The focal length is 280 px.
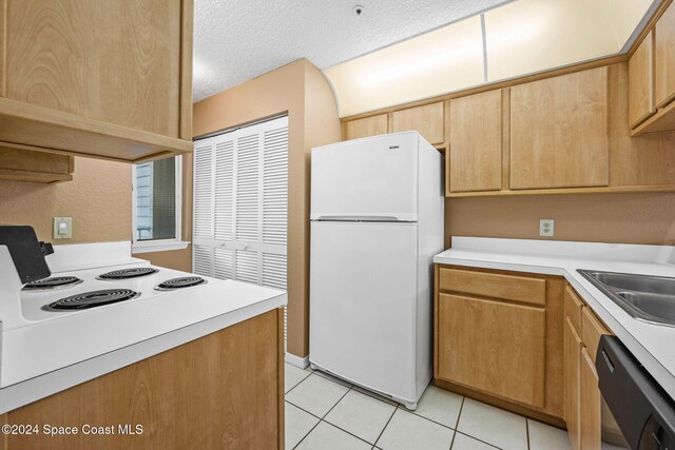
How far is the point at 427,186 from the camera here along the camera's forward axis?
1860 mm

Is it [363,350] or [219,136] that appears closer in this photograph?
[363,350]

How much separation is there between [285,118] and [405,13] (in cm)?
115

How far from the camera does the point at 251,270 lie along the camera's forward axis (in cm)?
263

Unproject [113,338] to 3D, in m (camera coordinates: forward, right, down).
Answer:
(0.64, -0.51, 0.26)

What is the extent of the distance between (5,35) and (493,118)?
7.44 ft

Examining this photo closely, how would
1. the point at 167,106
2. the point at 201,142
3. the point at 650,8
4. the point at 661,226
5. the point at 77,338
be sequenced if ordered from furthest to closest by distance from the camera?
the point at 201,142 → the point at 661,226 → the point at 650,8 → the point at 167,106 → the point at 77,338

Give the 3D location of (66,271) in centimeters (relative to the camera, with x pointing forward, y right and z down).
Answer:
(139, -135, 23)

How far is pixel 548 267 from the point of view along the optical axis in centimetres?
153

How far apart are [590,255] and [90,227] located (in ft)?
10.1

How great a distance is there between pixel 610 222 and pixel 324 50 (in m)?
2.28

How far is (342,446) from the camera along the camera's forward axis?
1448 mm

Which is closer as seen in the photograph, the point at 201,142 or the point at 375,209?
the point at 375,209

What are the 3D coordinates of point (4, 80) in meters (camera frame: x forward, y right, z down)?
(0.56, -0.66, -0.29)

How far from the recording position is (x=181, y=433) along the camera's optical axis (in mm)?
736

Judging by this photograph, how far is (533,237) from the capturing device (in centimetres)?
201

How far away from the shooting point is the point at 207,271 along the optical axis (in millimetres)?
3025

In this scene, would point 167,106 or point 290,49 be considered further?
point 290,49

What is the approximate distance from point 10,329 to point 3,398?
309 mm

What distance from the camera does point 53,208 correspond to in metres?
1.47

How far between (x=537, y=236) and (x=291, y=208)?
6.02 ft

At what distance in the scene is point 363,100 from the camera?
2447 millimetres

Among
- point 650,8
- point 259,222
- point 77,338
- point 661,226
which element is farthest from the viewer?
point 259,222
